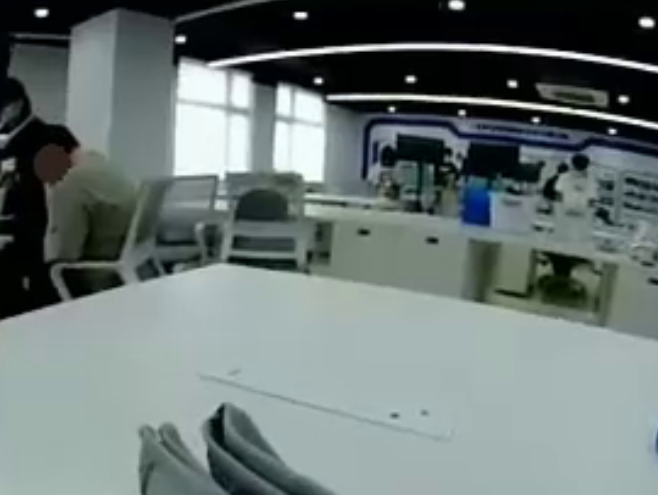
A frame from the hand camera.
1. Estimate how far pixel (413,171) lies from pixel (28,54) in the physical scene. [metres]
Approximately 4.12 meters.
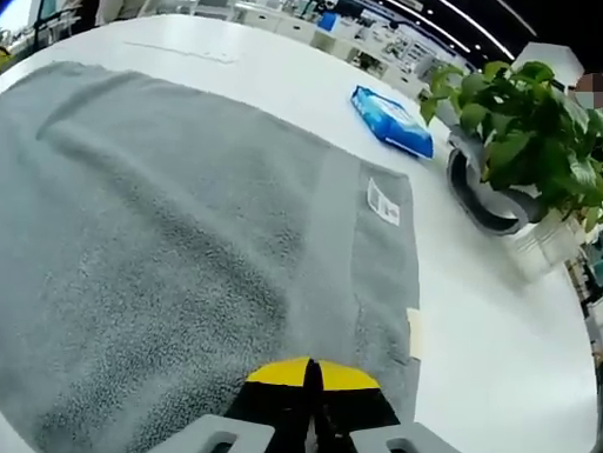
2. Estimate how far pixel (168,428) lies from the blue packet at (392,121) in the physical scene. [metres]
Approximately 0.40 meters.
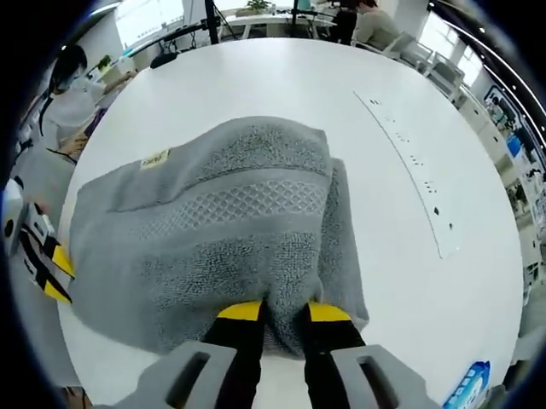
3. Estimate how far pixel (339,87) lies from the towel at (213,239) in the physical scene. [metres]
Approximately 0.31 meters.
